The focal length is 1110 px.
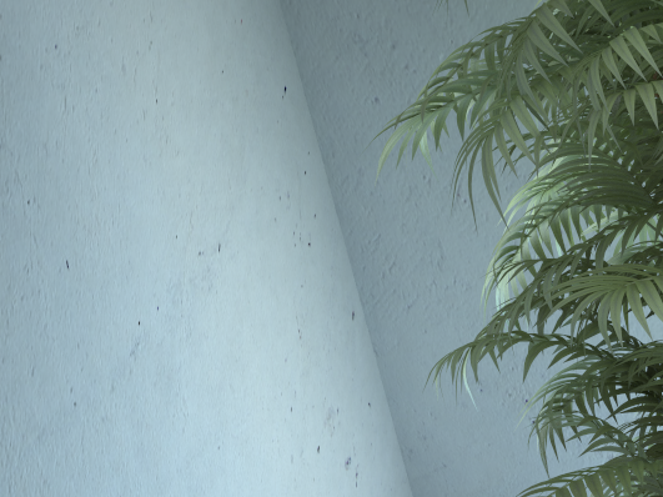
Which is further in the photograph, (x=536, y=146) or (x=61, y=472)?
(x=61, y=472)

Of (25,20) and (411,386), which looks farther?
(411,386)

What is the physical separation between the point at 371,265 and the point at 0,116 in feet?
4.07

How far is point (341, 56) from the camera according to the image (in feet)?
8.22

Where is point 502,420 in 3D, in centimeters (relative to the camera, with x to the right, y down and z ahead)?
(45, 45, 288)

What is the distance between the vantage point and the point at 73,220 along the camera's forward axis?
6.04 feet

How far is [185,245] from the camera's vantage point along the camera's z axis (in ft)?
6.99

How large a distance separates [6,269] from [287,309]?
882mm

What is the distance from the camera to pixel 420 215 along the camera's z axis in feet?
8.68

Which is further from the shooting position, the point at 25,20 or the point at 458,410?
the point at 458,410

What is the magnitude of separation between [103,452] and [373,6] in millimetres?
1111

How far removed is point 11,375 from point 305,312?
962 millimetres

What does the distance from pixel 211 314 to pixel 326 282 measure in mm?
518

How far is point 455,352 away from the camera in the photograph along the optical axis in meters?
1.59

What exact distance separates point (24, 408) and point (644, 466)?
94 centimetres

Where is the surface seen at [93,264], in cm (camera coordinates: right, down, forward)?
(-39, 3, 188)

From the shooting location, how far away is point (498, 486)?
3.01 meters

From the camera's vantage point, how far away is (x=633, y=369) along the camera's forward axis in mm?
1415

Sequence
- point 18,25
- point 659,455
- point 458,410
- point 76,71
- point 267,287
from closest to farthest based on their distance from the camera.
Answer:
point 659,455
point 18,25
point 76,71
point 267,287
point 458,410

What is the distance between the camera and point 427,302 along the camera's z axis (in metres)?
2.77

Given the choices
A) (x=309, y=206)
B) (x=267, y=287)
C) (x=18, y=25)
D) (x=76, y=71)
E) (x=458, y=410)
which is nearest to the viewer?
(x=18, y=25)

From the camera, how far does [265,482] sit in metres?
2.38

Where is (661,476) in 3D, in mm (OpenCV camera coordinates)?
(413, 285, 1343)
